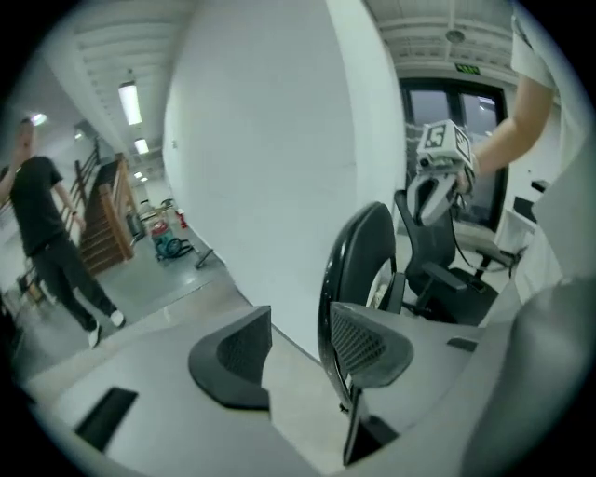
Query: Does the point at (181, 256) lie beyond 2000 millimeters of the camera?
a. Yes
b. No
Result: b
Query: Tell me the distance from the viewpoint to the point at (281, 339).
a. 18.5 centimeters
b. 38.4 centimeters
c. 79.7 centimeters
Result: c
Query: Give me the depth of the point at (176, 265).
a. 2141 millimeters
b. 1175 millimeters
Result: b
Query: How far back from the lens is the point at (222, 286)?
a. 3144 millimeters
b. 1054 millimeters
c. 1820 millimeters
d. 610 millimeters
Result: b
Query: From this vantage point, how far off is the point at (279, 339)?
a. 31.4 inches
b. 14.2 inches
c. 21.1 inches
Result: a
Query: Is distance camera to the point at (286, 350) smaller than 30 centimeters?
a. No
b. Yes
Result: a
